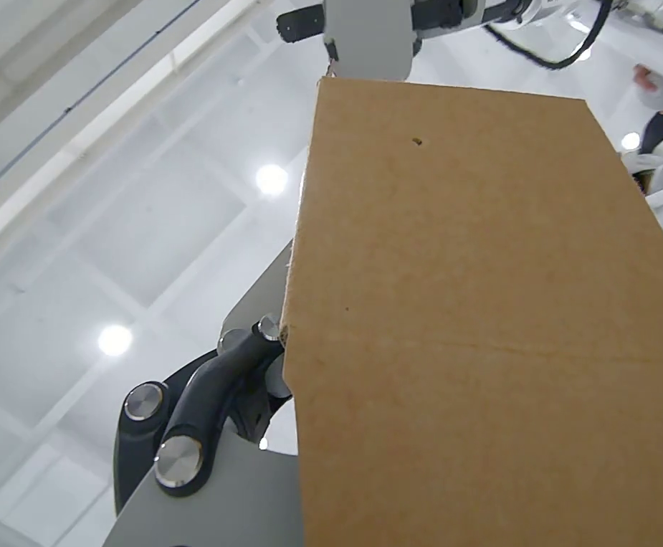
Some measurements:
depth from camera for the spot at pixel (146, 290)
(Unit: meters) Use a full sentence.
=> The camera is separated from the spot at pixel (146, 290) by 3.639 meters.
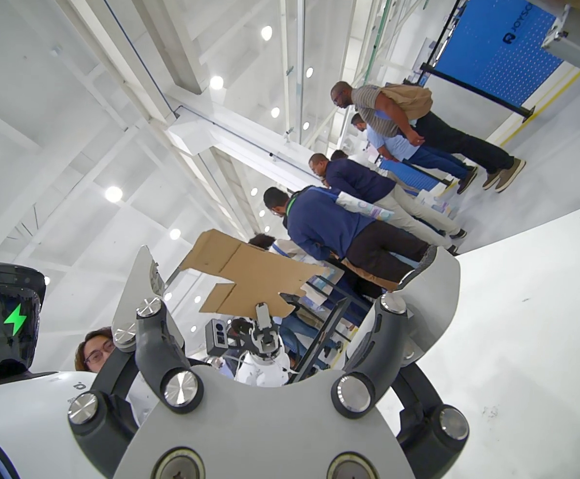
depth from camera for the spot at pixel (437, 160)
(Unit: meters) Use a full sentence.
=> The camera is separated from the spot at pixel (437, 160) by 2.809 meters.
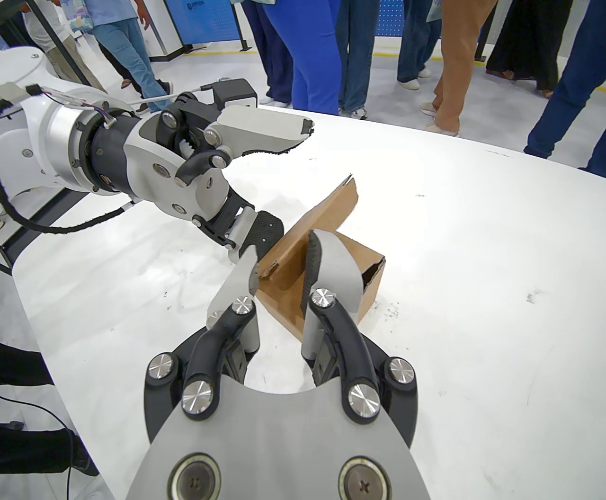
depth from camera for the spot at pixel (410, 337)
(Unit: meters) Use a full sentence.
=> The camera is separated from the spot at pixel (410, 337) by 0.206 meters.
